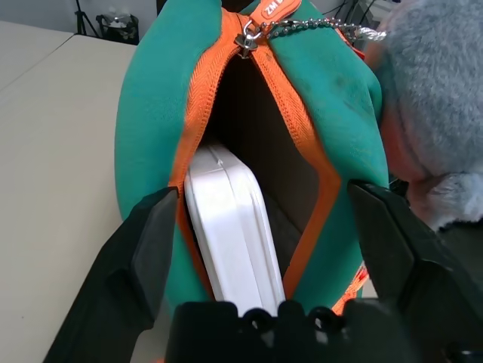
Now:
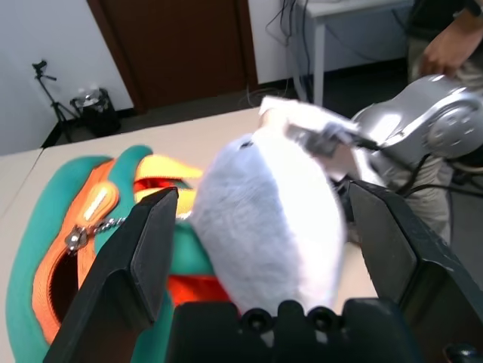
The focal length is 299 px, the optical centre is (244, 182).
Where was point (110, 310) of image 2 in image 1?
on the gripper
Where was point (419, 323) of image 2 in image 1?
on the gripper
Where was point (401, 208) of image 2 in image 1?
on the gripper
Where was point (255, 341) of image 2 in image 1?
on the gripper
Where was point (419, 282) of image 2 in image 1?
on the gripper
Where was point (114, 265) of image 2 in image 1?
on the gripper
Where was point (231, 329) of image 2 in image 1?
on the gripper
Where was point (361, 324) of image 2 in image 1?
on the gripper
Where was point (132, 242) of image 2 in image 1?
on the gripper
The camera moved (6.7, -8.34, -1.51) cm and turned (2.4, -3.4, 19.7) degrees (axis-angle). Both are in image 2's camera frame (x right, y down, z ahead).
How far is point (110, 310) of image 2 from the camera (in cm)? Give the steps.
Same point in image 1: it moves with the camera, so can't triangulate
Estimated depth ≈ 7.6 cm
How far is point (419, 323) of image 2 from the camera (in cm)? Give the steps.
Same point in image 1: it moves with the camera, so can't triangulate
Estimated depth ≈ 8.1 cm
